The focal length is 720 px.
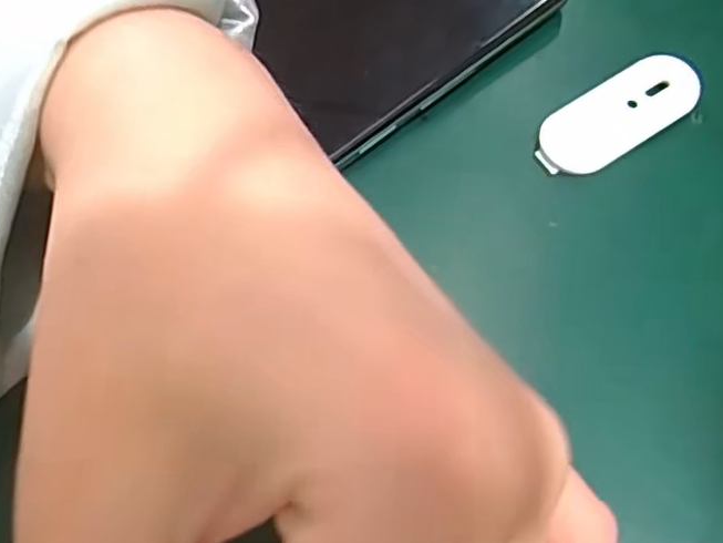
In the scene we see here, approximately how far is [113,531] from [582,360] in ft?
0.41

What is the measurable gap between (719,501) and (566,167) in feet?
0.29

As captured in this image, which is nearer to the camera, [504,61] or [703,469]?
[703,469]

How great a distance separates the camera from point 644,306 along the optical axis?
178mm

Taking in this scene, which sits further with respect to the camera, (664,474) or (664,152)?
(664,152)

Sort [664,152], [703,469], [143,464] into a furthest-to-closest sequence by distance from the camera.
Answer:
[664,152], [703,469], [143,464]

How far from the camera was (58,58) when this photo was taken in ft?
0.35

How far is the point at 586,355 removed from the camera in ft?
0.58

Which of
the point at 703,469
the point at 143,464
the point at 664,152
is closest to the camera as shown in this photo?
the point at 143,464

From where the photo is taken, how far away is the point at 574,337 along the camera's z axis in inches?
7.06

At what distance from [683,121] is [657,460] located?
0.09m

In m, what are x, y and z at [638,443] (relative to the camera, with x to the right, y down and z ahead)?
(0.065, 0.041, 0.168)

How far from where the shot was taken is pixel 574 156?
0.19m

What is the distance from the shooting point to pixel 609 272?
182 millimetres

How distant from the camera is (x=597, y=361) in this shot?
0.18 m

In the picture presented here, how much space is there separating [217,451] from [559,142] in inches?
5.54

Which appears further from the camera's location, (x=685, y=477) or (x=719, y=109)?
(x=719, y=109)

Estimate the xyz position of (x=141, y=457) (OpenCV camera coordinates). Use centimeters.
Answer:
(-2.5, 2.1, 8.4)

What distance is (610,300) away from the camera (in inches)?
7.09

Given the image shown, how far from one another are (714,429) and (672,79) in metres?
0.09

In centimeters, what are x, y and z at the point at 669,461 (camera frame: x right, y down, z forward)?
(7.2, 4.4, 16.6)

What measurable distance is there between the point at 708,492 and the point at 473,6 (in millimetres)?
161

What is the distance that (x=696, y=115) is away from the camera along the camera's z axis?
19.6 cm
